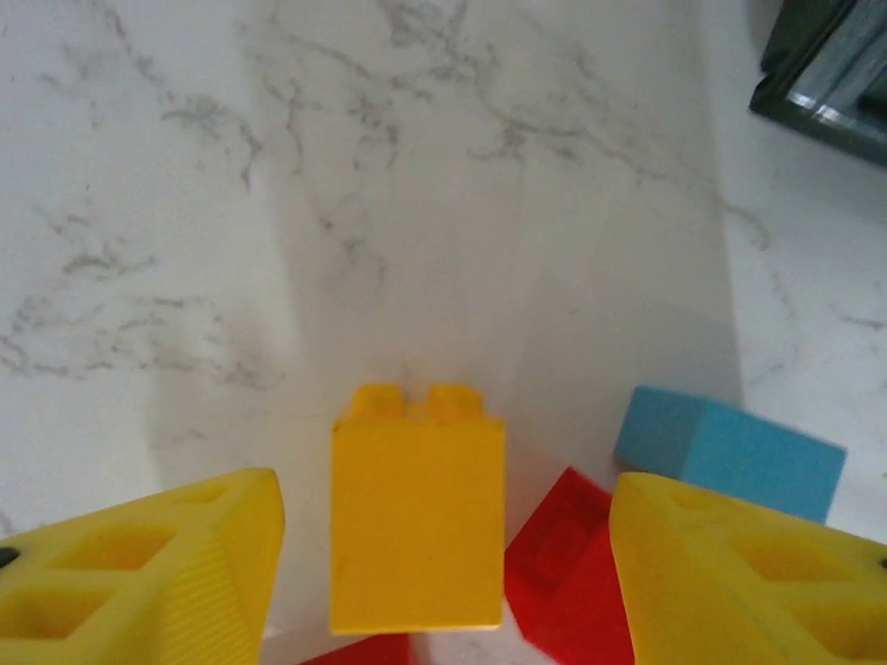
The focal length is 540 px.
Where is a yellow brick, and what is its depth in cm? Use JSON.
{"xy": [417, 520], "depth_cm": 9.8}
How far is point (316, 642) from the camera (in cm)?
12.7
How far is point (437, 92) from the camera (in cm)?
13.2
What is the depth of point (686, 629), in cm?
6.6
